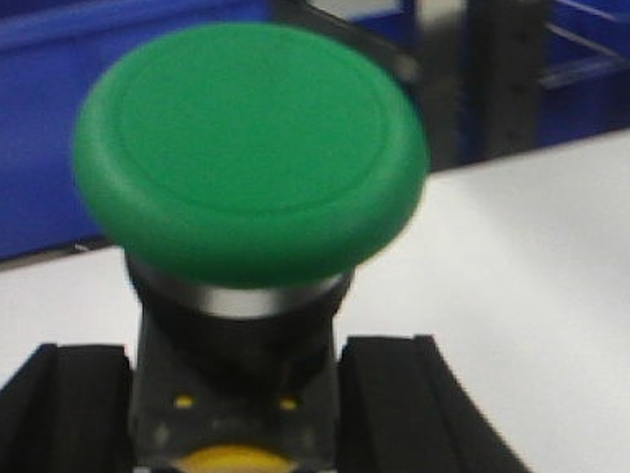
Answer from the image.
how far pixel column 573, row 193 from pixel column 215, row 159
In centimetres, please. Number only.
49.2
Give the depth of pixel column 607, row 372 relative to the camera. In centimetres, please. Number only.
42.7
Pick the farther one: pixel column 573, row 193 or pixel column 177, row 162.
pixel column 573, row 193
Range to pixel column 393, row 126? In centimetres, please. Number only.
8.5
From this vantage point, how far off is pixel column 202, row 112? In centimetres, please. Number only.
8.2
